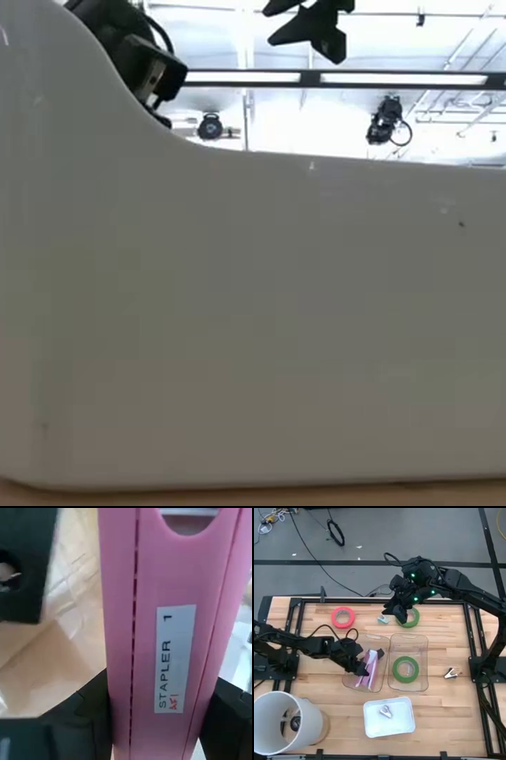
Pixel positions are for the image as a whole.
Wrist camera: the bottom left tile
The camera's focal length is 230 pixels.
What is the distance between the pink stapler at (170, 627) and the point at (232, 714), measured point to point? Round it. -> 0.03 meters
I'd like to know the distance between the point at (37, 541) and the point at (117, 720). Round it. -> 0.08 meters
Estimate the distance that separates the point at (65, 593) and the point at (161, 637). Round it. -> 0.12 meters
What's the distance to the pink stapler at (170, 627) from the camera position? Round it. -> 0.06 meters
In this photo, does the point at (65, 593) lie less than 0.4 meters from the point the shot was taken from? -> yes
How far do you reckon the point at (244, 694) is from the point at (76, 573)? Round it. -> 0.14 meters
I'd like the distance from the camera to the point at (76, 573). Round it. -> 0.17 meters
